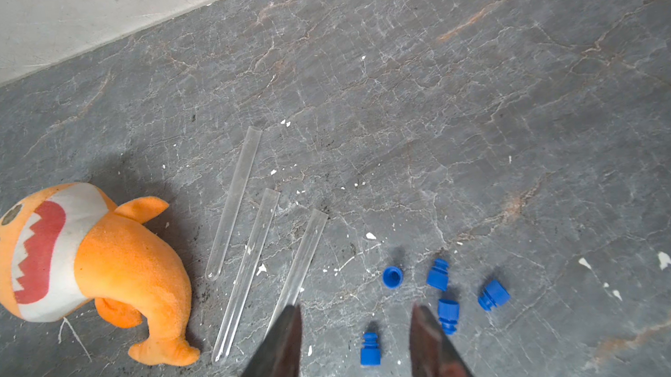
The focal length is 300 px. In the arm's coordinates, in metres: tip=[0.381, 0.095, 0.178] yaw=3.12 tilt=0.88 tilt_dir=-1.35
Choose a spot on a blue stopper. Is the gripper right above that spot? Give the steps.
Blue stopper: pixel (495, 296)
Going straight down, the gripper lands at: (417, 293)
Gap right in the image: about 0.057 m
Gap up in the image: about 0.000 m
Image right, in the arm's axes = (cos(yaw), sin(yaw)) = (cos(3.12), sin(3.12)) = (-1.000, 0.022)
Image up, in the arm's axes = (-sin(yaw), cos(yaw)) = (-0.022, -1.000)
Move = gap right * image right + gap up * image up = 0.057 * (-1.000, 0.022) + 0.000 * (-0.022, -1.000) = (-0.057, 0.001) m
Target = tip + move = (0.381, 0.095) + (-0.057, 0.001) = (0.324, 0.096) m
Distance to move = sqrt((-0.057)^2 + 0.001^2) = 0.057 m
Lined up (within 0.02 m)? 0.057 >= 0.02, so no
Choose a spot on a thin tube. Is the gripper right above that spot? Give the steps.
Thin tube: pixel (253, 134)
Going straight down, the gripper lands at: (417, 293)
Gap right in the image: about -0.169 m
Gap up in the image: about 0.146 m
Image right, in the arm's axes = (cos(yaw), sin(yaw)) = (cos(3.12), sin(3.12)) = (-1.000, 0.022)
Image up, in the arm's axes = (-sin(yaw), cos(yaw)) = (-0.022, -1.000)
Move = gap right * image right + gap up * image up = -0.169 * (-1.000, 0.022) + 0.146 * (-0.022, -1.000) = (0.166, -0.150) m
Target = tip + move = (0.381, 0.095) + (0.166, -0.150) = (0.547, -0.055) m
Distance to move = sqrt(0.166^2 + (-0.150)^2) = 0.224 m
Lined up (within 0.02 m)? 0.224 >= 0.02, so no
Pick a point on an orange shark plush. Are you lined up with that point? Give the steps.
Orange shark plush: pixel (71, 249)
Going straight down, the gripper lands at: (417, 293)
Gap right in the image: about -0.289 m
Gap up in the image: about 0.028 m
Image right, in the arm's axes = (cos(yaw), sin(yaw)) = (cos(3.12), sin(3.12)) = (-1.000, 0.022)
Image up, in the arm's axes = (-sin(yaw), cos(yaw)) = (-0.022, -1.000)
Move = gap right * image right + gap up * image up = -0.289 * (-1.000, 0.022) + 0.028 * (-0.022, -1.000) = (0.288, -0.034) m
Target = tip + move = (0.381, 0.095) + (0.288, -0.034) = (0.669, 0.061) m
Distance to move = sqrt(0.288^2 + (-0.034)^2) = 0.290 m
Lined up (within 0.02 m)? 0.290 >= 0.02, so no
